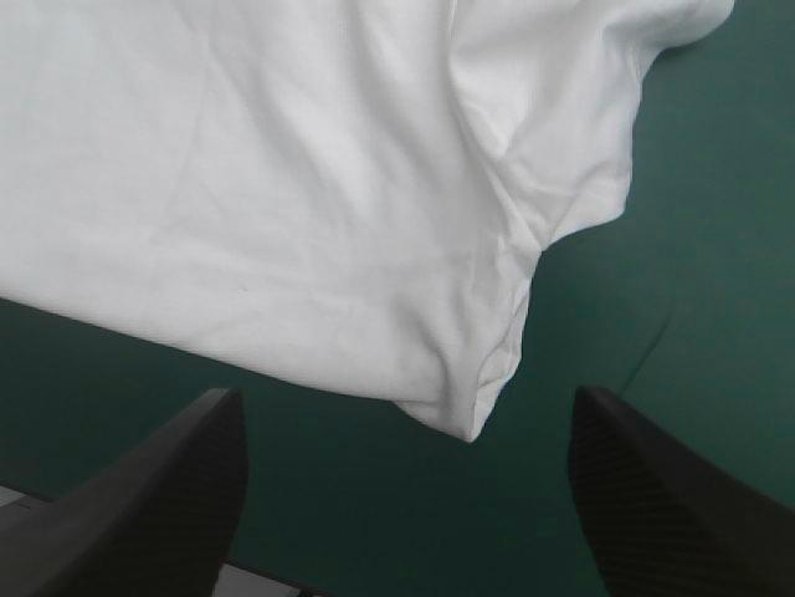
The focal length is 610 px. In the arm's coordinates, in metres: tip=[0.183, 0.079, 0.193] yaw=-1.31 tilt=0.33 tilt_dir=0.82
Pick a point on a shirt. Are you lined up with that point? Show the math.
Shirt: pixel (312, 187)
Where the gripper would land: (449, 334)
Error right in the image ≈ -0.056 m
Error up in the image ≈ 0.054 m
Image right, in the arm's axes = (cos(yaw), sin(yaw)) = (cos(-1.31), sin(-1.31)) = (0.258, -0.966)
Image up, in the arm's axes = (-sin(yaw), cos(yaw)) = (0.966, 0.258)
Move = error right * image right + error up * image up = -0.056 * (0.258, -0.966) + 0.054 * (0.966, 0.258) = (0.038, 0.068) m
New position = tip + move = (0.183, 0.079) + (0.038, 0.068) = (0.221, 0.147) m
Length of the move = sqrt(0.038^2 + 0.068^2) = 0.078 m
Lined up (within 0.02 m)? 0.078 >= 0.02, so no
